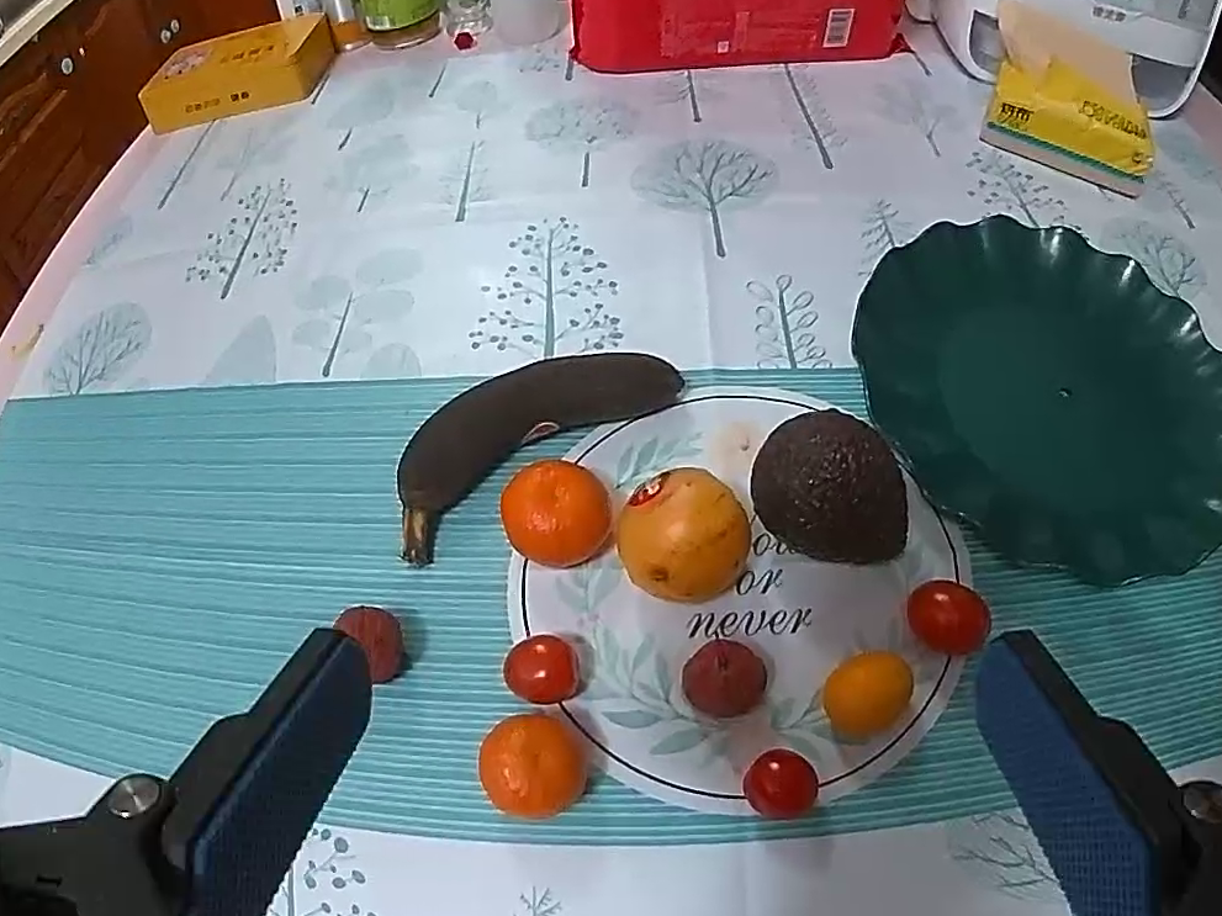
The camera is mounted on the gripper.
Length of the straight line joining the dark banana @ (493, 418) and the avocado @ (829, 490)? approximately 151 mm
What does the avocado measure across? approximately 64 mm
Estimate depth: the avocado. approximately 292 mm
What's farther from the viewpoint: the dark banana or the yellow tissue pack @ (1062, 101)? the yellow tissue pack
